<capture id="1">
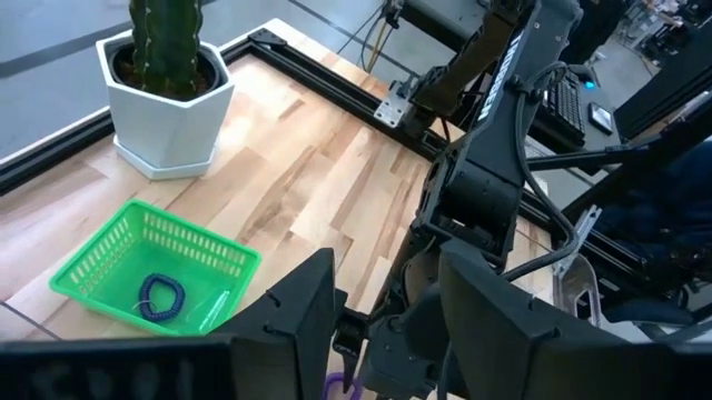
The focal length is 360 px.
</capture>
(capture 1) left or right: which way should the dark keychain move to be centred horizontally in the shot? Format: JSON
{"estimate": "right"}
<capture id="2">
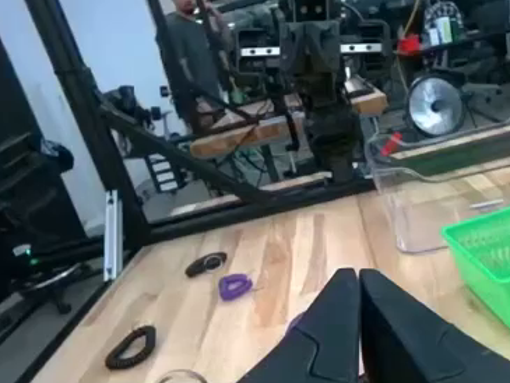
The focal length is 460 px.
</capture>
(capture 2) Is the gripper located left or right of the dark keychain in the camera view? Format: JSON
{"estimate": "right"}
